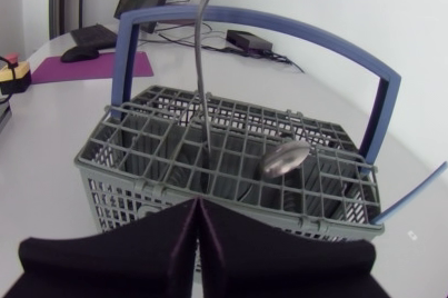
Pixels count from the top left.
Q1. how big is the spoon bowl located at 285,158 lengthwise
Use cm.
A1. 3.5 centimetres

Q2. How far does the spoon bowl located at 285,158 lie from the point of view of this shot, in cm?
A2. 14.9 centimetres

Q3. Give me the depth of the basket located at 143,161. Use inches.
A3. 6.4 inches

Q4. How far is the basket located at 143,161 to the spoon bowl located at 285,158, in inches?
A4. 3.5 inches

